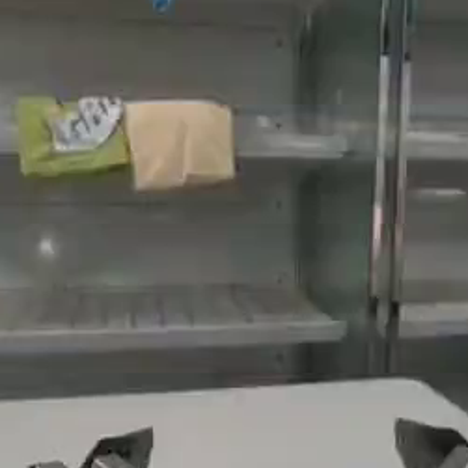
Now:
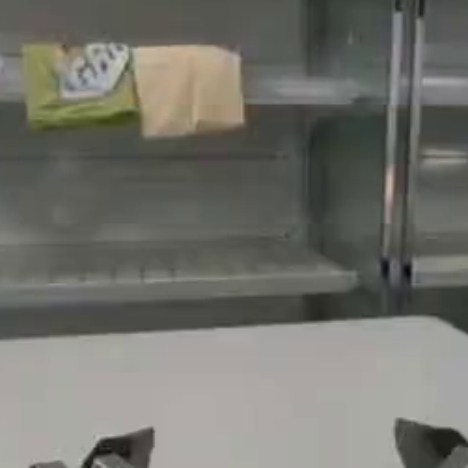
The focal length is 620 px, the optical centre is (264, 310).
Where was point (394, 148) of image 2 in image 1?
[382, 199]
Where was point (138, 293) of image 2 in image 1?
[127, 342]
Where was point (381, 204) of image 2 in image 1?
[368, 253]
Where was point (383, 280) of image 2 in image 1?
[370, 329]
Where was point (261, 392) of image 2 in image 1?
[241, 460]
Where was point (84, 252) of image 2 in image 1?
[75, 298]
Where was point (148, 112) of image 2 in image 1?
[139, 165]
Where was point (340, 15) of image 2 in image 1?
[329, 71]
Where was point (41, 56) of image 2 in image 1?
[36, 110]
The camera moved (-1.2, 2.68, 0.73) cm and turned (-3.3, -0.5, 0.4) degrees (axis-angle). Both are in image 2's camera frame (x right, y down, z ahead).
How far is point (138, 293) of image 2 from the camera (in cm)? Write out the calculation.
Same point in image 1: (127, 342)
Lens distortion: small
Without the rotation = (127, 342) rotated by (3.3, 0.5, -0.4) degrees = (133, 307)
Shift in y = 307 - 293 = 14 px
Pixels from centre = 307 - 310 = -3 px
Depth = (focal length * move down - pixels from centre * move ahead) / shift = (620 * 2.68 - (-3) * 0.73) / 14 = (1661.6 - (-2.19)) / 14 = 1663.79 / 14 = 118.8 cm
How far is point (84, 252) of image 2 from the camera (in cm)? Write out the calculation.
Same point in image 1: (75, 298)
Lens distortion: small
Without the rotation = (75, 298) rotated by (3.3, 0.5, -0.4) degrees = (80, 264)
Shift in y = 264 - 252 = 12 px
Pixels from centre = 264 - 310 = -46 px
Depth = (focal length * move down - pixels from centre * move ahead) / shift = (620 * 2.68 - (-46) * 0.73) / 12 = (1661.6 - (-33.58)) / 12 = 1695.18 / 12 = 141.3 cm
